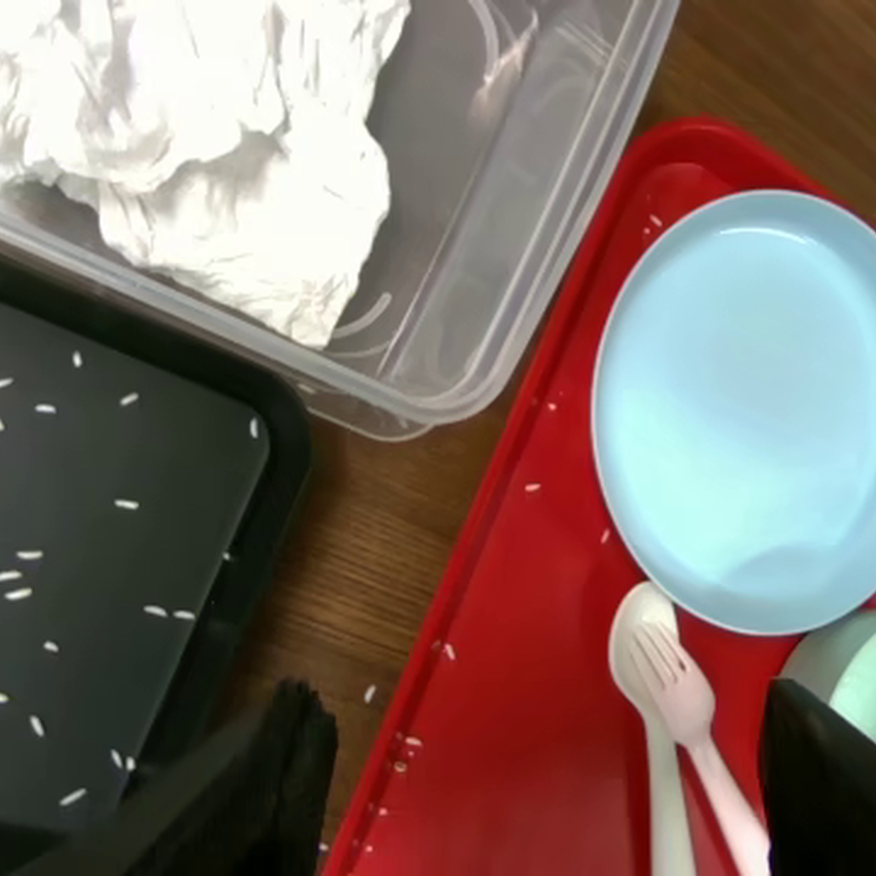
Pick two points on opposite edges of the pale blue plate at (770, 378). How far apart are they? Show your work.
Physical size ≈ 18.6 cm
Edge pixels: (770, 193), (770, 633)
Apparent size = 633 - 193 = 440 px
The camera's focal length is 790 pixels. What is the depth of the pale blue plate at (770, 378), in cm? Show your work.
Distance = focal length * physical size / apparent size = 790 * 18.6 / 440 = 33.4 cm
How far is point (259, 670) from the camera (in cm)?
27.1
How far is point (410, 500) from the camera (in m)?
0.291
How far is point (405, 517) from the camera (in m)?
0.290
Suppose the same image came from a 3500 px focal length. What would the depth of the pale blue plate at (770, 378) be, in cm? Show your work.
Distance = focal length * physical size / apparent size = 3500 * 18.6 / 440 = 148.0 cm
